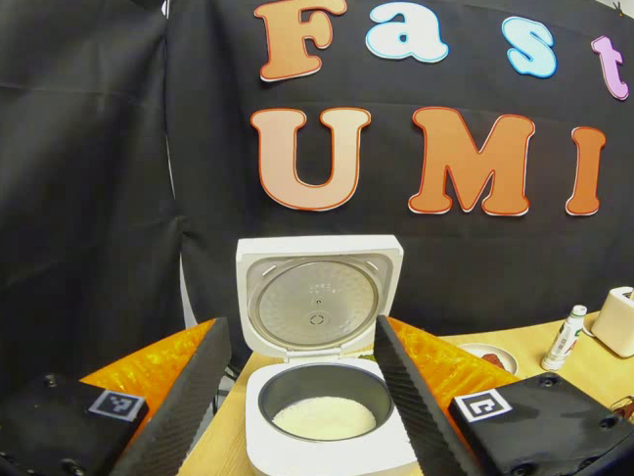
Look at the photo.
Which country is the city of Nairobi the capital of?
Kenya

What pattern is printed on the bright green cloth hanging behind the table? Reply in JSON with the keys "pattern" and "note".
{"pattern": null, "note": "The cloth hanging behind the table is black, not bright green, and it looks plain apart from the letters attached to it."}

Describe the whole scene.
Two gripper fingers with orange parts reach in from the bottom corners, on either side of an open appliance on a table. A small dish, a bottle and other items sit to the right. Behind them hangs a dark cloth decorated with large colourful letters.

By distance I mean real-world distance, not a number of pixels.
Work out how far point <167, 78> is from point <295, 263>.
The straight-line distance between point <167, 78> and point <295, 263> is 81.2 cm.

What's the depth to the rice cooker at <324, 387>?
The range from the camera to the rice cooker at <324, 387> is 53.2 cm.

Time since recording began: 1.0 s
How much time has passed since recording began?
1.0 s

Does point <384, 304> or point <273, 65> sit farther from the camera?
Between point <384, 304> and point <273, 65>, the object deeper in the scene is point <273, 65>.

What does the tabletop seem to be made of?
It seems to be made of light-coloured wood or a wood-look material.

